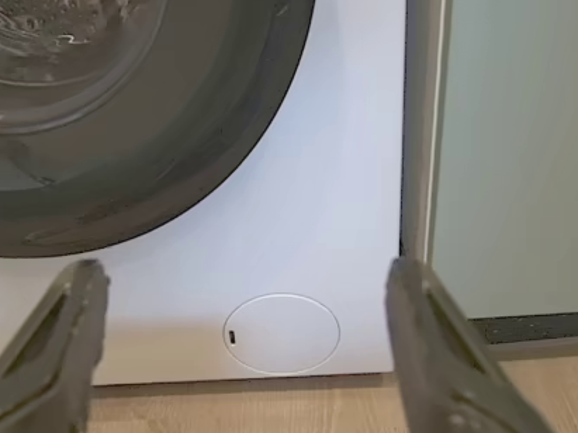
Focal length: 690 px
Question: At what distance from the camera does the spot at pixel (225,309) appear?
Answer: 66.7 centimetres.

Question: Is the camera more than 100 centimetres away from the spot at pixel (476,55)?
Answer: No.

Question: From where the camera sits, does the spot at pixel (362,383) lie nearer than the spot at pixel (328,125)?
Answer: No.

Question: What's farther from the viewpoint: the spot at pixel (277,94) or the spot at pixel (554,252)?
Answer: The spot at pixel (554,252).

